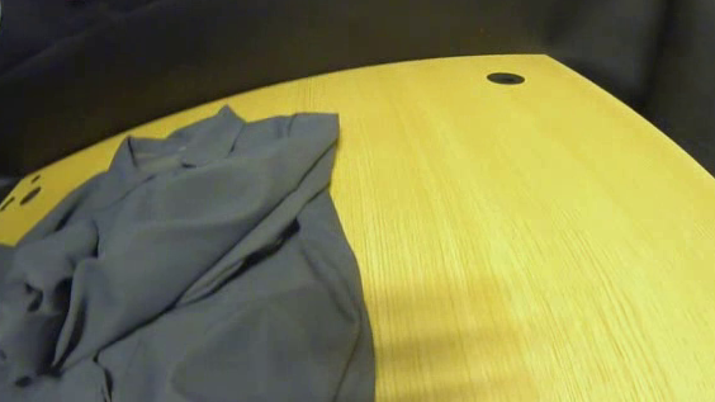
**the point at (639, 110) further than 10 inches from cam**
yes

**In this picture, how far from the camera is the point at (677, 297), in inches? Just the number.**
8.2

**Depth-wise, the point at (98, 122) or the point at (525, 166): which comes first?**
point at (525, 166)

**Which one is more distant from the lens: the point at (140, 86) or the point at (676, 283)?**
point at (140, 86)

